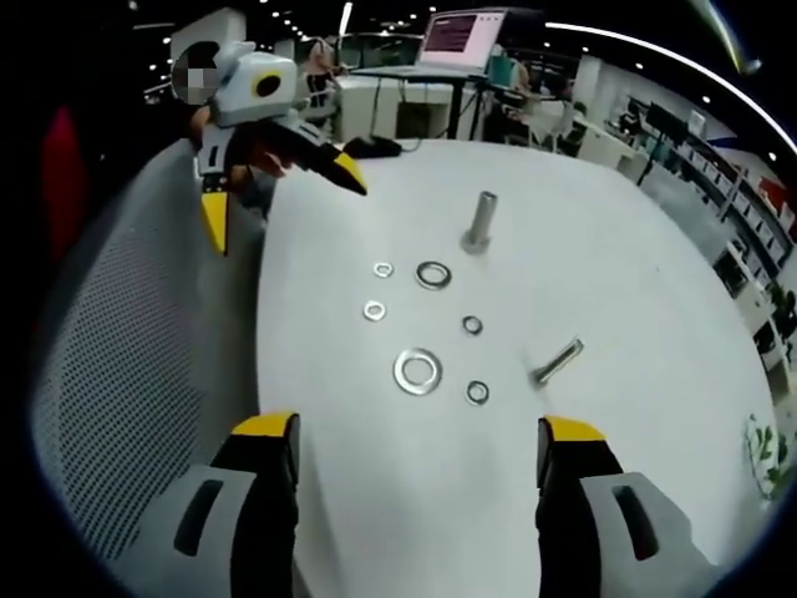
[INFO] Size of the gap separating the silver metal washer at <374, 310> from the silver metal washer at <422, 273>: 4.4 cm
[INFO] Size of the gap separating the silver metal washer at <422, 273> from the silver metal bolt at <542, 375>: 11.1 cm
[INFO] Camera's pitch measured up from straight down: 39°
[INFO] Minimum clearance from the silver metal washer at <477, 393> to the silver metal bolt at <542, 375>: 4.2 cm
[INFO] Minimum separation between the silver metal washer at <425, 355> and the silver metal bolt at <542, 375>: 7.5 cm
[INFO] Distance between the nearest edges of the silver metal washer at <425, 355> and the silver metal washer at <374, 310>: 3.6 cm
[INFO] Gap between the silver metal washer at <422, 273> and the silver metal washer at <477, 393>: 9.1 cm
